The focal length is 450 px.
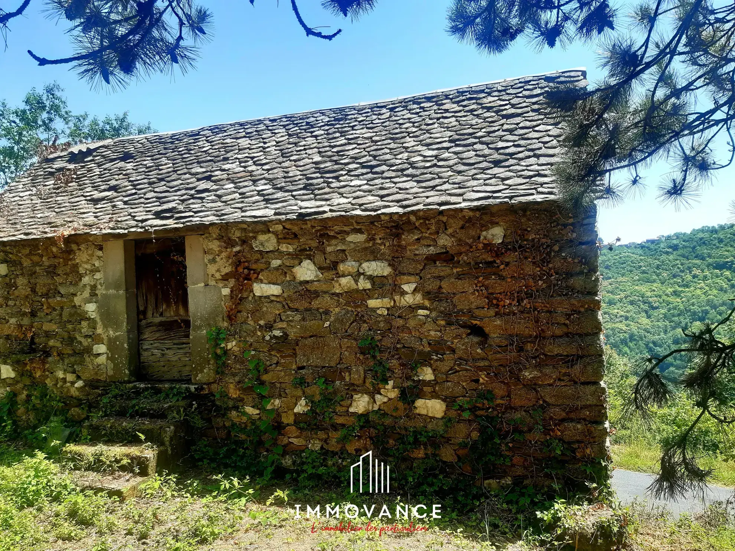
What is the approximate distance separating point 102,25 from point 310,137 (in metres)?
4.70

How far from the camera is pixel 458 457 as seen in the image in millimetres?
4574

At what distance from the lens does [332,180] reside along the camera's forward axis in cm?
559

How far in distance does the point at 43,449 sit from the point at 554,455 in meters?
5.77

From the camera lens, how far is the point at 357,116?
716 centimetres

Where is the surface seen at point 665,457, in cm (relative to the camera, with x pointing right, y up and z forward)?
(237, -145, 355)

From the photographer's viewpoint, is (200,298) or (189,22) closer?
(189,22)

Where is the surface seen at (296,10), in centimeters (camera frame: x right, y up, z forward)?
(-38, 142, 238)

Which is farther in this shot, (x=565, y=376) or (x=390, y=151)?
(x=390, y=151)

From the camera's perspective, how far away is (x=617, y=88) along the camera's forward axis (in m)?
2.85

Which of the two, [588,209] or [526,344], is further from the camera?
[526,344]

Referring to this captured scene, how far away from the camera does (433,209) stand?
4402mm

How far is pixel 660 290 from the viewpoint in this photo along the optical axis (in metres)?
13.8

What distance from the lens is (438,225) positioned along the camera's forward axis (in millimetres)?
4719

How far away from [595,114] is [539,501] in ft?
11.3

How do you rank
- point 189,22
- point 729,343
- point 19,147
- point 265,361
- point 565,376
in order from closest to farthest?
point 189,22
point 729,343
point 565,376
point 265,361
point 19,147

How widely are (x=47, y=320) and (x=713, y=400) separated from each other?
24.6ft

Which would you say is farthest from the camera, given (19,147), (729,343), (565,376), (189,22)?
(19,147)

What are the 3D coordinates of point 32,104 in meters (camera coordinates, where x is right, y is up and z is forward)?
(-13.84, 7.06, 18.39)

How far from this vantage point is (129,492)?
417 centimetres

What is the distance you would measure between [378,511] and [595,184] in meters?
3.41

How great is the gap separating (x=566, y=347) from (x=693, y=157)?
194cm

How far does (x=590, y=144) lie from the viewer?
3029 millimetres
